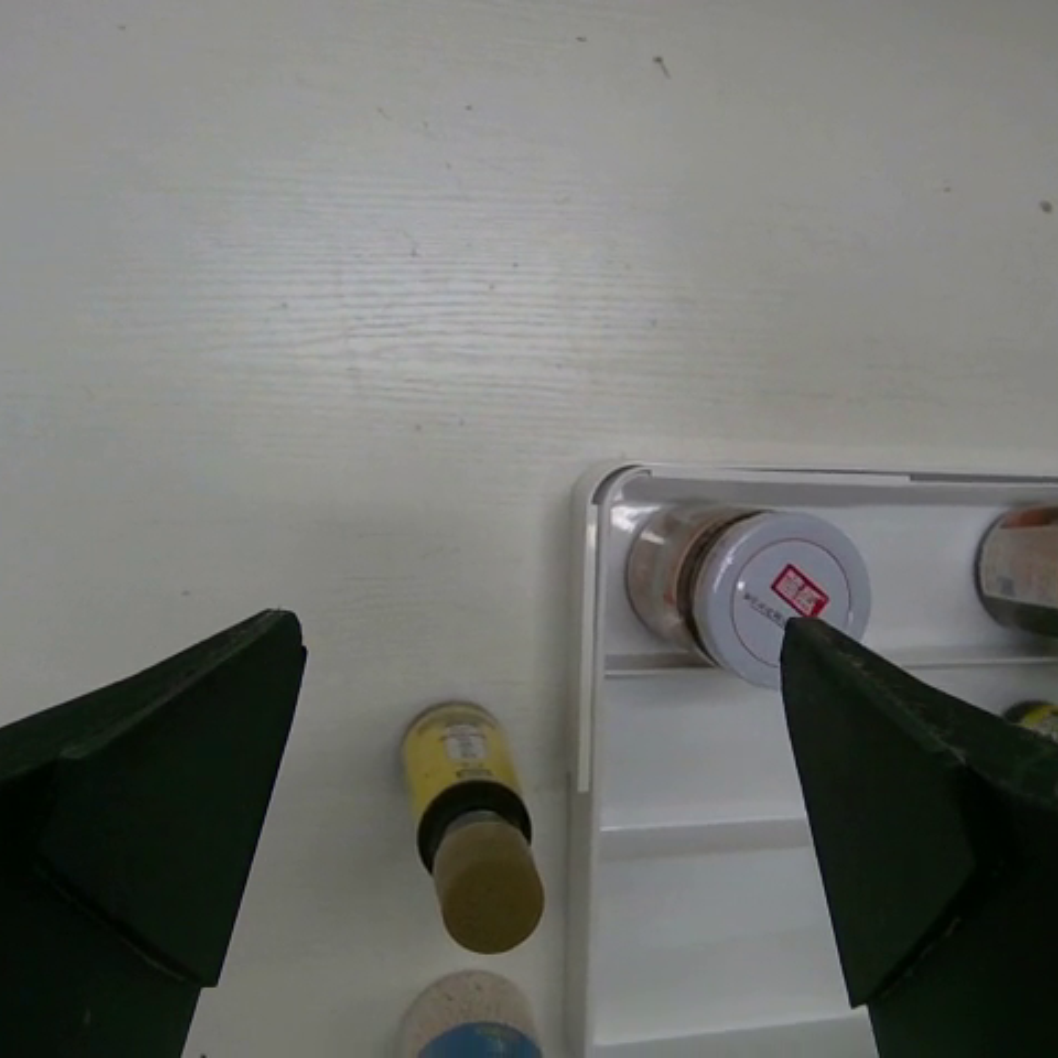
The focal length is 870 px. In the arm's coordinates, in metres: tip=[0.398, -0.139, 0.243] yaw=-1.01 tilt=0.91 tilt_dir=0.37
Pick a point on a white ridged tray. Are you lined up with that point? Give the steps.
White ridged tray: at (704, 957)
Spot straight below the gripper: (433, 577)
Gap right in the image ≈ 0.124 m
Gap up in the image ≈ -0.178 m
Image right, in the arm's axes = (cos(yaw), sin(yaw)) = (cos(-1.01), sin(-1.01)) = (0.532, -0.847)
Image up, in the arm's axes = (-sin(yaw), cos(yaw)) = (0.847, 0.532)
Move = gap right * image right + gap up * image up = 0.124 * (0.532, -0.847) + (-0.178) * (0.847, 0.532) = (-0.085, -0.200) m
Goal = tip + move = (0.398, -0.139) + (-0.085, -0.200) = (0.313, -0.339) m
Length of the move = sqrt((-0.085)^2 + (-0.200)^2) = 0.217 m
Lined up (within 0.02 m)? 0.217 >= 0.02, so no
